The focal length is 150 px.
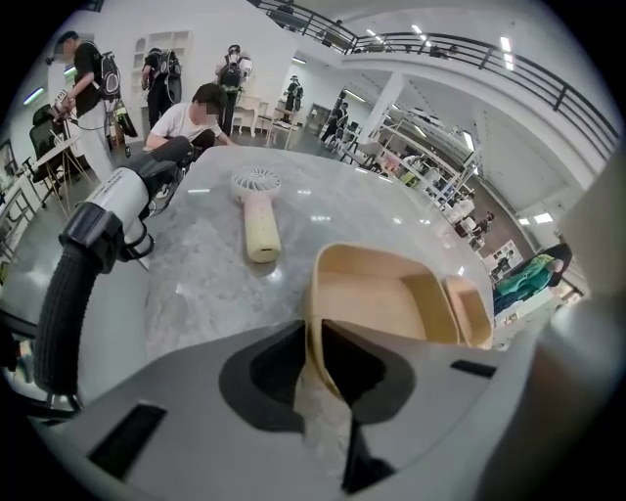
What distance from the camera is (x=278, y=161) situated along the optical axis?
0.915ft

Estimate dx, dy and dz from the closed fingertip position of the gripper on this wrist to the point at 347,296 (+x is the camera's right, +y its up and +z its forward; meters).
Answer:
(0.025, 0.009, 0.032)

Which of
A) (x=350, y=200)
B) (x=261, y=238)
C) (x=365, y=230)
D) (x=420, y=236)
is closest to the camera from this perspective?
(x=261, y=238)

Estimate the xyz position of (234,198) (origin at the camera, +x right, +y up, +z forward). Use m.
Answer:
(-0.103, 0.068, 0.169)

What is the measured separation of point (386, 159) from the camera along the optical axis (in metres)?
2.78

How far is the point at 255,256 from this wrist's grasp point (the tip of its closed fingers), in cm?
7.7

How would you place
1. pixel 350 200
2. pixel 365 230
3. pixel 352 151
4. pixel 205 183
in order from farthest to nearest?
1. pixel 352 151
2. pixel 350 200
3. pixel 365 230
4. pixel 205 183

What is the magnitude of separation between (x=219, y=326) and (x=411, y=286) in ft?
0.68

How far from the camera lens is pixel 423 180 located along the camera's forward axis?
6.974ft

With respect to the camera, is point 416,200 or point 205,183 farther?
point 416,200

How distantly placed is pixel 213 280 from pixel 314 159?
14.82 inches

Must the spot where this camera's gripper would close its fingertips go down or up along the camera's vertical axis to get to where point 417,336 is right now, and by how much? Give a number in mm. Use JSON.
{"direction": "down", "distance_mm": 47}

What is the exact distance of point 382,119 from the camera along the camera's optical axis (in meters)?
2.22

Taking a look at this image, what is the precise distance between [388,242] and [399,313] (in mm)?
138

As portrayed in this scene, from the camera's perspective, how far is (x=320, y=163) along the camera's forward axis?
1.165 ft

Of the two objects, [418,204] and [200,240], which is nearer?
[200,240]

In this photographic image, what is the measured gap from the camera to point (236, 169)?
0.698 ft

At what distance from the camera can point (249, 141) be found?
203.9 cm

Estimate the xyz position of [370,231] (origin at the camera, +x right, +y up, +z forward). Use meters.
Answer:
(0.095, 0.034, 0.245)

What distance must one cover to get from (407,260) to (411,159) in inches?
146.16

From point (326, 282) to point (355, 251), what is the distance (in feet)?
0.13

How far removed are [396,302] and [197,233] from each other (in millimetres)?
228

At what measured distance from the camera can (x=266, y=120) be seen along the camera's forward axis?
86.16 inches

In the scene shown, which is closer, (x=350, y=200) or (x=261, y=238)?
(x=261, y=238)

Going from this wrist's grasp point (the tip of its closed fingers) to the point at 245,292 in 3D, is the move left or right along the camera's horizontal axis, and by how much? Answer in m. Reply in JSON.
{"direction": "left", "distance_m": 0.066}

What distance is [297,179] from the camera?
0.851 ft

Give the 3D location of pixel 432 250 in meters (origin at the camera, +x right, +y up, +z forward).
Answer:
(0.300, 0.003, 0.319)
